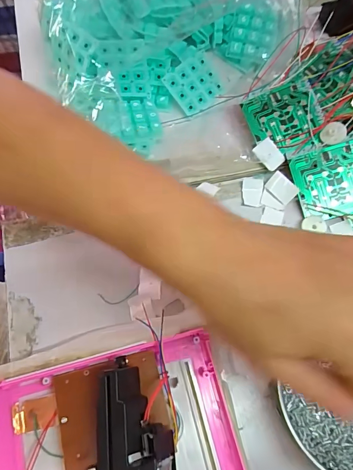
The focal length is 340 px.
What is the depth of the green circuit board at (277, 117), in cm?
33.6
